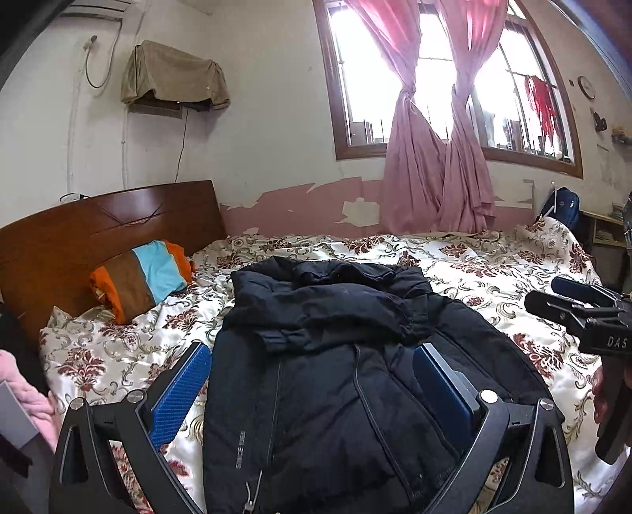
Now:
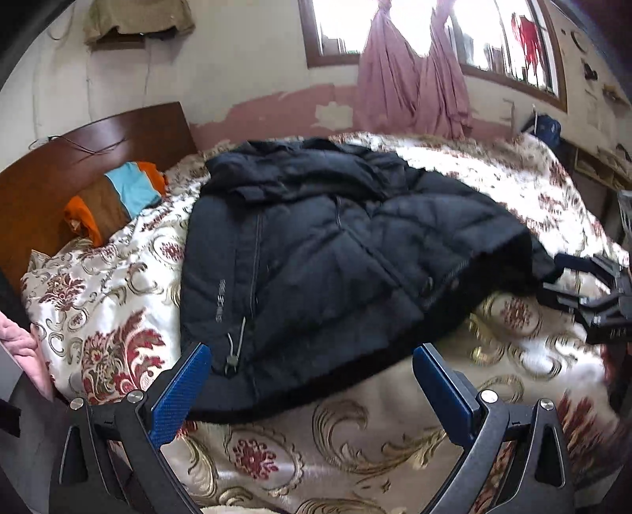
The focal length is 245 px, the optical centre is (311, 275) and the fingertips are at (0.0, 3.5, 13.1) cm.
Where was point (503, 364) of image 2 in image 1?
out of view
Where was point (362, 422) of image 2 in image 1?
out of view
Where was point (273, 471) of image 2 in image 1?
out of view
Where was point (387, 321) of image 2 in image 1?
[378, 506]
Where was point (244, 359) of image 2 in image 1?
[259, 508]
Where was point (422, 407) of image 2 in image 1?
out of view
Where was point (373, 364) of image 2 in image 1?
out of view
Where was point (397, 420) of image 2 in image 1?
out of view
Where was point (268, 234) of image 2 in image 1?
[287, 393]
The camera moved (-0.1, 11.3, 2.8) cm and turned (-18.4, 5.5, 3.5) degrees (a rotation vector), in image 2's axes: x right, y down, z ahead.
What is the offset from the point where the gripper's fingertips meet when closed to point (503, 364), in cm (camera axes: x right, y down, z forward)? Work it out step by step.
Match in image 1: out of view, so can't triangulate
Depth by eye ≈ 14.4 cm
Right of the camera ≈ 15.7 cm
Down from the camera ≈ 7.3 cm
From the fingertips = (right, down, depth) - fingertips = (15.7, 7.3, 14.4) - (0.0, 3.5, 13.1) = (15.7, 3.8, 1.3) cm
Between the fingers? no
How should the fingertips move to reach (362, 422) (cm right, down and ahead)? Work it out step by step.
Match in image 1: out of view, so can't triangulate
Depth by eye ≈ 16.2 cm
Right of the camera ≈ 3.9 cm
Down from the camera ≈ 11.4 cm
From the fingertips = (right, down, depth) - fingertips = (3.9, 11.4, 16.2) - (0.0, 3.5, 13.1) = (3.9, 7.9, 3.1) cm
Between the fingers? no
